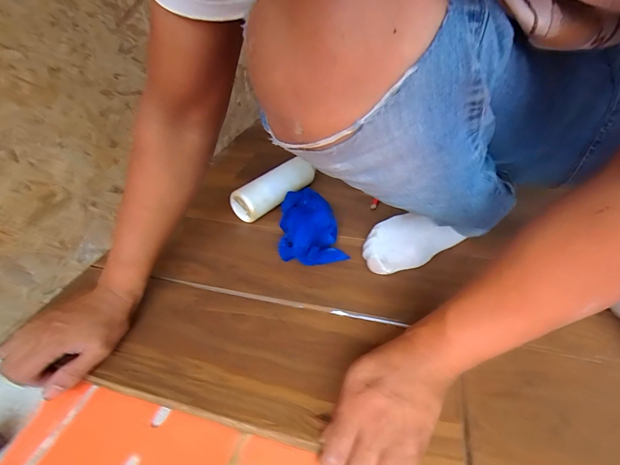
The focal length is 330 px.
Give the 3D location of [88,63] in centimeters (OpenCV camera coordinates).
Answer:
(-31.7, -24.2, 46.9)

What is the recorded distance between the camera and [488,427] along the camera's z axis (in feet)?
1.03

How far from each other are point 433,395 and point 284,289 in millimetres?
235

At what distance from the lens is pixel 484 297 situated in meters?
0.28

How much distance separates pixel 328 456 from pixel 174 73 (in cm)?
38.3

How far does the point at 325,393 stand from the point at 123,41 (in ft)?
1.95

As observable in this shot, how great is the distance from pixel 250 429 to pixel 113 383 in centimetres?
16.5

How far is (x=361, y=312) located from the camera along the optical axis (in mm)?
438

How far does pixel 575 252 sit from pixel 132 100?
25.16 inches

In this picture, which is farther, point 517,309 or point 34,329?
point 34,329

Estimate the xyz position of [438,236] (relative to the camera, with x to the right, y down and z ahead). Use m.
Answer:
(0.186, 0.006, 0.476)

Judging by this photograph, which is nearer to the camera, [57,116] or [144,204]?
[144,204]

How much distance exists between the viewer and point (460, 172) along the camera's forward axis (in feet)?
0.91

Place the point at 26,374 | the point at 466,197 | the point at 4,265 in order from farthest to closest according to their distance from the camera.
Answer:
the point at 4,265
the point at 26,374
the point at 466,197

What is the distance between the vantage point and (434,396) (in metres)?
0.30

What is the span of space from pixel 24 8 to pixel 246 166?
447 mm

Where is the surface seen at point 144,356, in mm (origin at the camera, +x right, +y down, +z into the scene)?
(-194, 146, 387)

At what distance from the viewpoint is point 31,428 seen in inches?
13.65

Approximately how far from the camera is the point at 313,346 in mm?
393

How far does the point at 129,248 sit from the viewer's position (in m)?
0.41

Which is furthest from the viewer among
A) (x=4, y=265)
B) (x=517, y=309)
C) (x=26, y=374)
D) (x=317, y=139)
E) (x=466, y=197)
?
(x=4, y=265)

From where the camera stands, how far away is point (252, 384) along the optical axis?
0.35 metres
